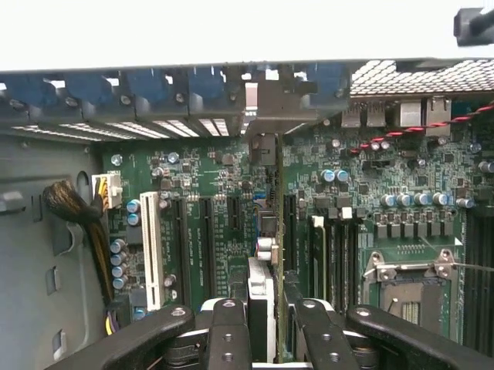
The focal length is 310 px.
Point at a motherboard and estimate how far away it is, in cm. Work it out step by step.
Position in the image: (374, 210)
Edge pixels: (109, 222), (466, 230)
Size in the image = √((466 - 109)² + (230 - 222)²) = 357 px
Real size ≈ 27.5 cm
Depth = focal length × real size / size in the image = 310 × 27.5 / 357 = 23.9 cm
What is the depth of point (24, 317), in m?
0.15
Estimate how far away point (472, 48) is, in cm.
7.8
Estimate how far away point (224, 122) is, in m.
0.14
